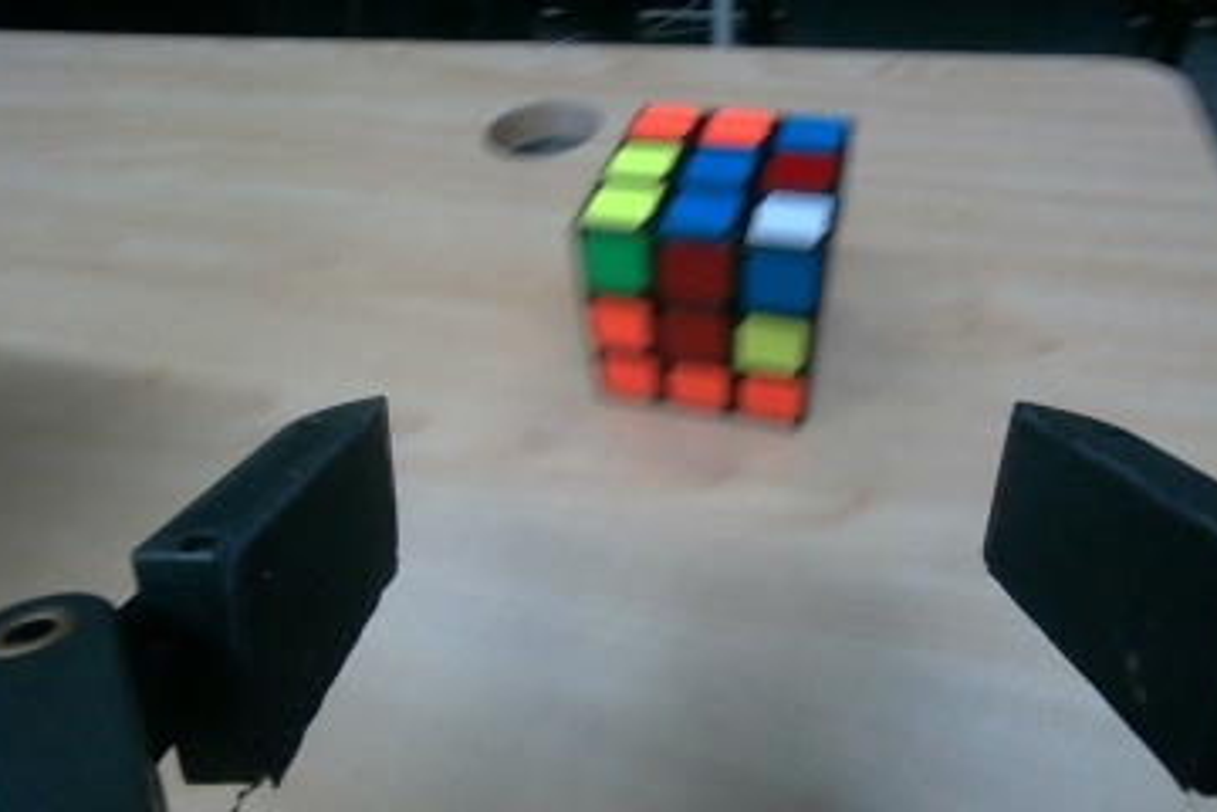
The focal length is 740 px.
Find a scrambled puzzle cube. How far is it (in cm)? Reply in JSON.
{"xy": [711, 208], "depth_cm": 16.6}
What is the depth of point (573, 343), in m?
0.219
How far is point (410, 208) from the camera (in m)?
0.280
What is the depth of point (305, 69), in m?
0.386
